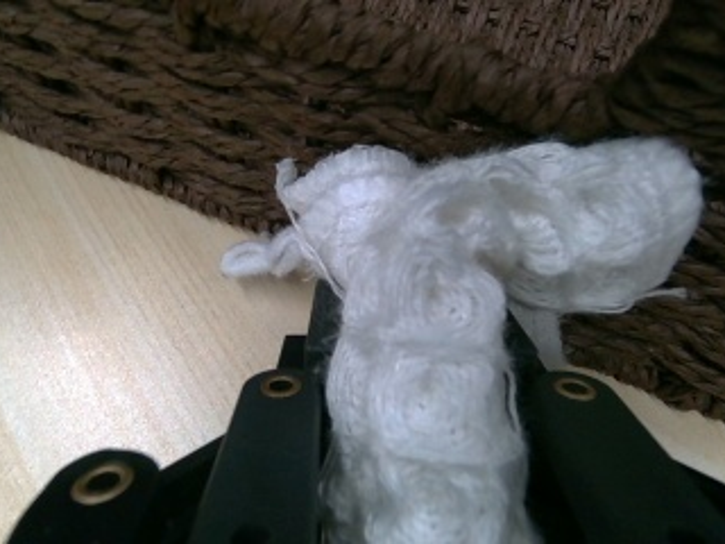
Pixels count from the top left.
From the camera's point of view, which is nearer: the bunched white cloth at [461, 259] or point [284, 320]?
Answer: I'd say the bunched white cloth at [461, 259].
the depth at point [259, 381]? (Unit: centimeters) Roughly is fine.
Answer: The camera is 7 centimeters from point [259, 381].
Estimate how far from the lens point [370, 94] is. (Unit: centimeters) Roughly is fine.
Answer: 8 centimeters, roughly.
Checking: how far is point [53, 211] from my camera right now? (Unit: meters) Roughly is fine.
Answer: Depth: 0.13 meters.
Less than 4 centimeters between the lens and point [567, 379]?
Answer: No.
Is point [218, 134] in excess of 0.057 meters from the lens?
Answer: Yes.
